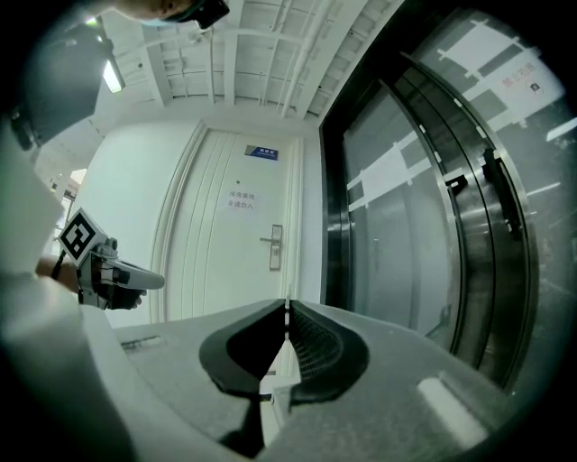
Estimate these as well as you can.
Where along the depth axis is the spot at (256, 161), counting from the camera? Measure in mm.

1054 millimeters

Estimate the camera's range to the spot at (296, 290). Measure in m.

0.883 meters

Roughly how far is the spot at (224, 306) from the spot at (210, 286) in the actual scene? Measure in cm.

16.5 centimeters

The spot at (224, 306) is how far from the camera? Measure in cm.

78.9 centimeters

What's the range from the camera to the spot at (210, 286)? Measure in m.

0.792 meters

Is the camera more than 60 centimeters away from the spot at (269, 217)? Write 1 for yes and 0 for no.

1

